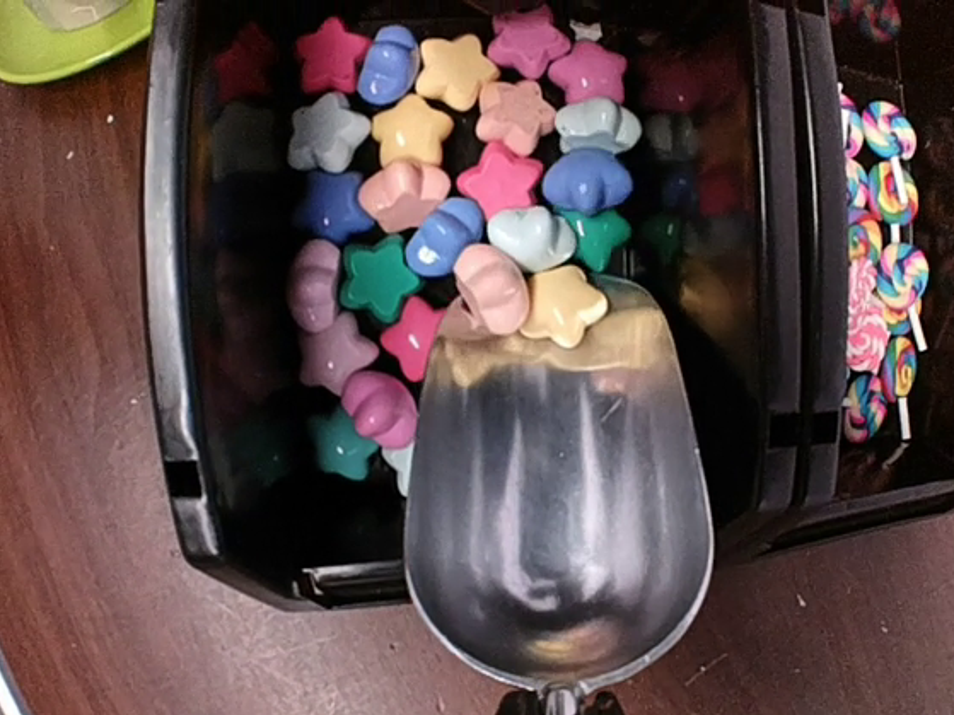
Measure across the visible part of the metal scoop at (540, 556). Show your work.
Actual size: about 5.7 cm
Opposite edges: (410, 585), (710, 520)
Apparent size = sqrt((710 - 410)^2 + (585 - 520)^2) = 307 px
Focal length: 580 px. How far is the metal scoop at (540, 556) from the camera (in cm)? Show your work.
Distance = focal length * actual size / apparent size = 580 * 5.7 / 307 = 10.8 cm
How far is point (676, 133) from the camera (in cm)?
12.8
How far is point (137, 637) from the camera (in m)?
0.150
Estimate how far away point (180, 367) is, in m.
0.087
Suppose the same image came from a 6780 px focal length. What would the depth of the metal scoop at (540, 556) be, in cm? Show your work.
Distance = focal length * actual size / apparent size = 6780 * 5.7 / 307 = 125.9 cm
